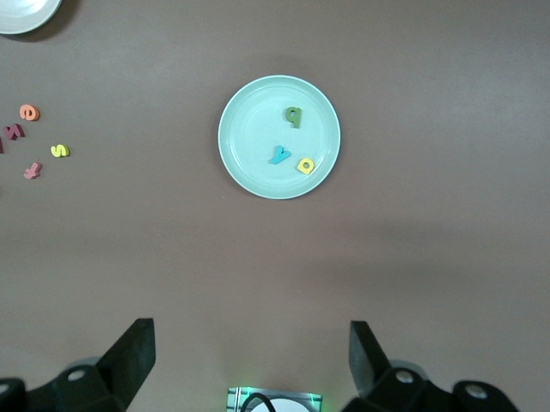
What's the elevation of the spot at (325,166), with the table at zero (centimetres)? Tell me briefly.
It's 1.7 cm up.

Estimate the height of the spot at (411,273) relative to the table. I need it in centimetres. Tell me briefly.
It's 0.0 cm up.

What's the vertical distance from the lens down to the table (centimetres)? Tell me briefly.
The camera is at 57.7 cm.

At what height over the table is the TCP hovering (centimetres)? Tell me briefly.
The drop is 43.2 cm.

